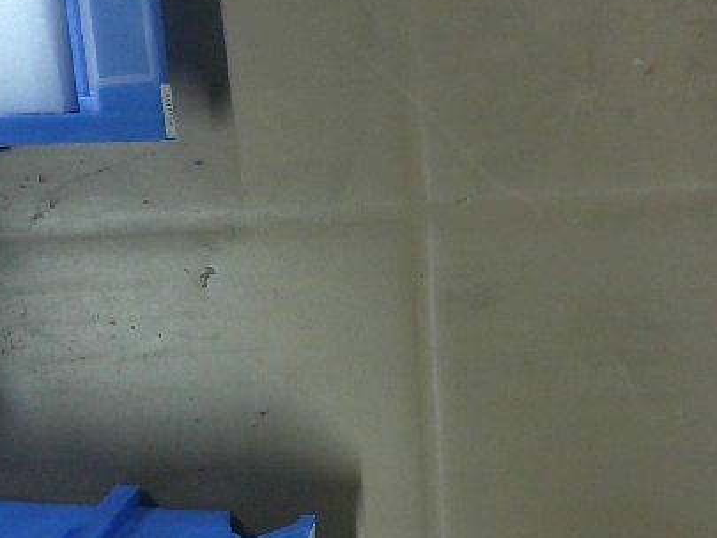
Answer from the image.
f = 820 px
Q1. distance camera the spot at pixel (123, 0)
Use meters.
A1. 0.38

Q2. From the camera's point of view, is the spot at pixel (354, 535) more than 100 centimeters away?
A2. no

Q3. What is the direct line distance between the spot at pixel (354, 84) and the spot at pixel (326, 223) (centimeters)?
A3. 7

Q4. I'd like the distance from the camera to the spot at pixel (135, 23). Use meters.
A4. 0.38

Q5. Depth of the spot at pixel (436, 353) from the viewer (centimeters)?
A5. 45

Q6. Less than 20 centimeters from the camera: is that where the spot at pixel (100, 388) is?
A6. no

